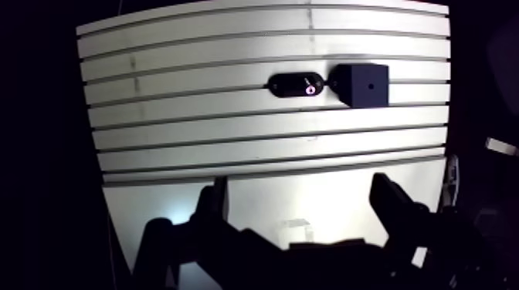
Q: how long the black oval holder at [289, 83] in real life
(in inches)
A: 5 in
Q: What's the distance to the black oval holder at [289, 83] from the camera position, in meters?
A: 0.53 m
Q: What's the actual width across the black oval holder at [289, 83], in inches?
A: 2 in
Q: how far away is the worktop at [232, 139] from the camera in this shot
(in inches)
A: 23 in
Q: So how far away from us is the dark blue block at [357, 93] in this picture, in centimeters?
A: 48 cm
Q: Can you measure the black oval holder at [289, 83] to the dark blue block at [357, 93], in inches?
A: 5 in
